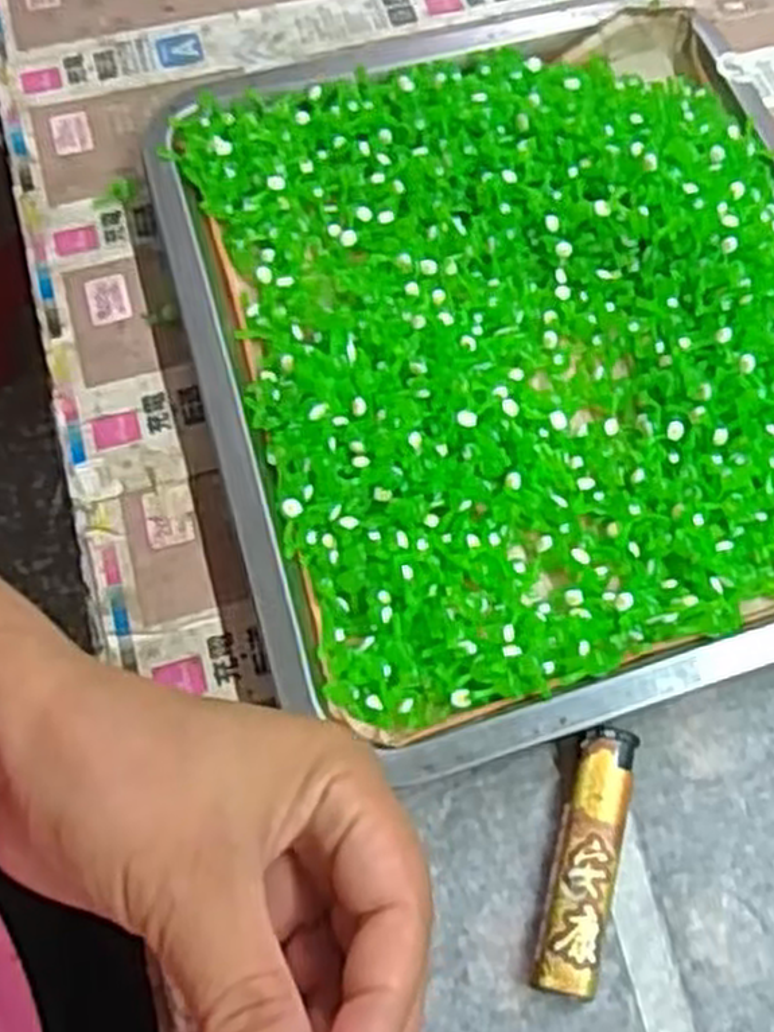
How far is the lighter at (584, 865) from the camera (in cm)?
31.9
